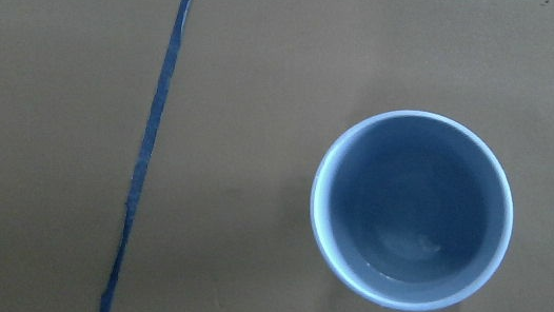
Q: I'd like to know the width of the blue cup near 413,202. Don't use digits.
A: eight centimetres
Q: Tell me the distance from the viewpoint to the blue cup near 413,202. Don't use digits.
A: twenty-eight centimetres
